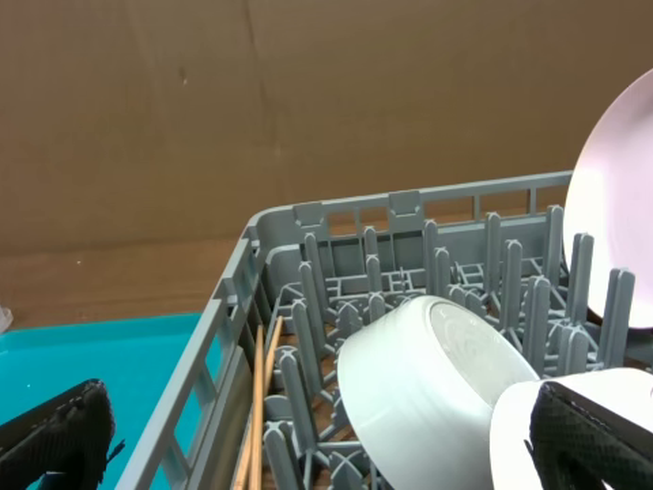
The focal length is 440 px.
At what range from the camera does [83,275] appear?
0.614 metres

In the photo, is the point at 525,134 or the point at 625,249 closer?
the point at 625,249

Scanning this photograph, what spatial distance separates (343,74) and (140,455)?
0.468 metres

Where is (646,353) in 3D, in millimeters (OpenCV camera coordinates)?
(221, 75, 305)

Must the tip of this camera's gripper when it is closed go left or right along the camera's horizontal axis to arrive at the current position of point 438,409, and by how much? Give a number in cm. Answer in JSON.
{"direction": "right", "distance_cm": 4.6}

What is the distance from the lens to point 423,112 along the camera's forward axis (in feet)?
1.786

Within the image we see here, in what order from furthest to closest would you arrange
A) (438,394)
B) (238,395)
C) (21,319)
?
(21,319) > (238,395) > (438,394)

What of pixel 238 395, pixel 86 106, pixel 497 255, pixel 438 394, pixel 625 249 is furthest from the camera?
pixel 86 106

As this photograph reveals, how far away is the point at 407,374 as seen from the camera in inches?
7.35

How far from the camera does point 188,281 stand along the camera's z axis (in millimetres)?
552

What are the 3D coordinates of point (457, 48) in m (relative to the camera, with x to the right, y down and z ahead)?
(0.151, -0.226, 0.507)

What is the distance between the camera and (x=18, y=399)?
0.390 meters

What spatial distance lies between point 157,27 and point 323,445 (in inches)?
20.22

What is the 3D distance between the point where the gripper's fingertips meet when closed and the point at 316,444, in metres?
0.205

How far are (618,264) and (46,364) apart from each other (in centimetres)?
51.6

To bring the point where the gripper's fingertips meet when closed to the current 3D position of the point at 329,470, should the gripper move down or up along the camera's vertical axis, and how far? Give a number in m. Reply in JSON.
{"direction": "down", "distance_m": 0.103}

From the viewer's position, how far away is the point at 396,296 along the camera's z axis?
0.422 m

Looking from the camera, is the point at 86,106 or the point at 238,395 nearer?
the point at 238,395

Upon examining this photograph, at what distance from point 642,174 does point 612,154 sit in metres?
0.033

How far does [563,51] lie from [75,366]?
2.019ft

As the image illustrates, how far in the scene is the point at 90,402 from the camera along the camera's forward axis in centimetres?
8.7

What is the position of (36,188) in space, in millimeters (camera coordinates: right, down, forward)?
(-449, -87, 670)

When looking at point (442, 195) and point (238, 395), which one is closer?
point (238, 395)

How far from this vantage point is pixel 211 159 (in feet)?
1.992

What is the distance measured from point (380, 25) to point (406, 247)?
0.861ft

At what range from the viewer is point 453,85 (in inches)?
20.72

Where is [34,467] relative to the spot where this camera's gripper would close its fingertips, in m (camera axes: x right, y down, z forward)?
(-0.046, 0.002, -0.025)
